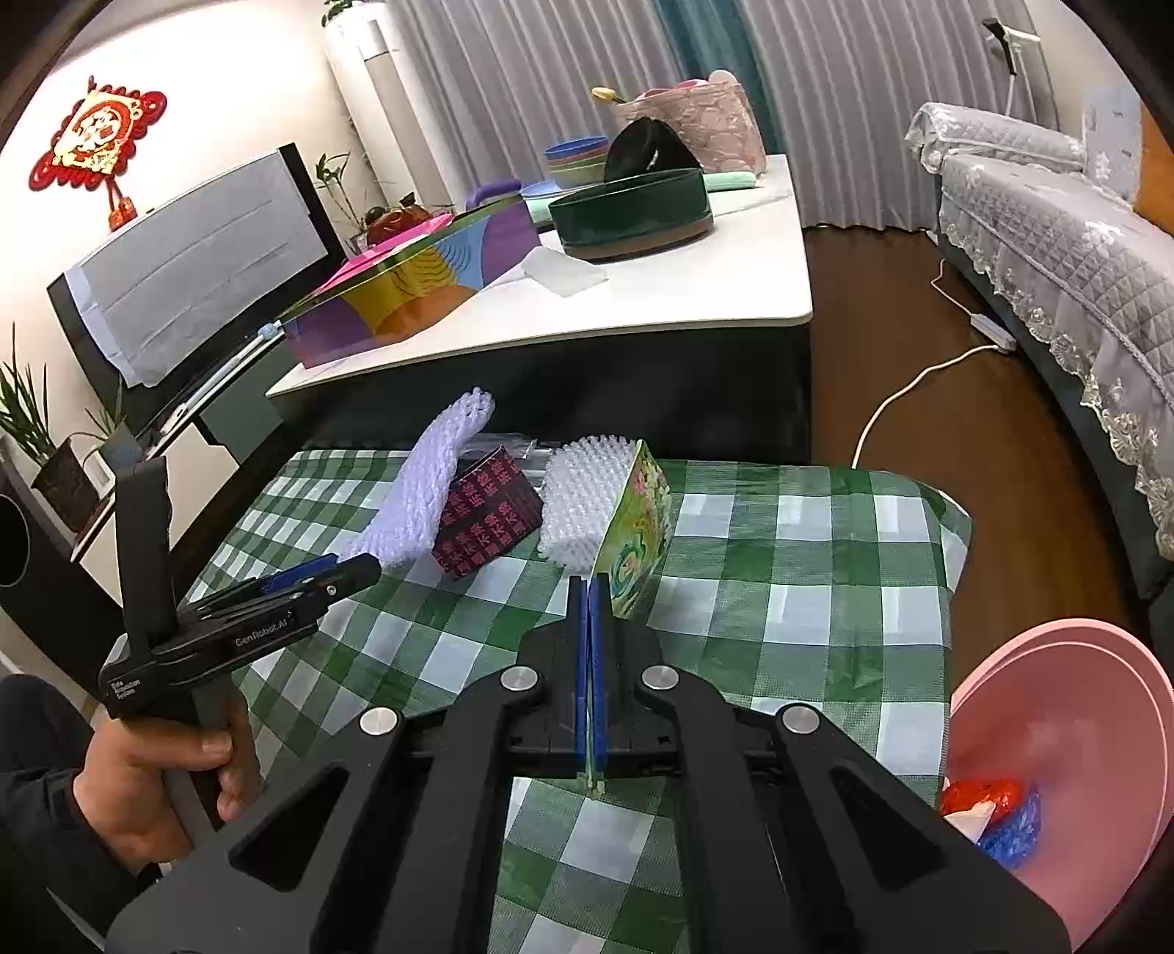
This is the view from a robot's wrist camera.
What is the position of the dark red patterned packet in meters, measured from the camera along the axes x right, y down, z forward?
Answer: (-0.060, 0.024, 0.267)
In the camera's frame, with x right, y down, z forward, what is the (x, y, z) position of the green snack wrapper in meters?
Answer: (0.016, 0.018, 0.153)
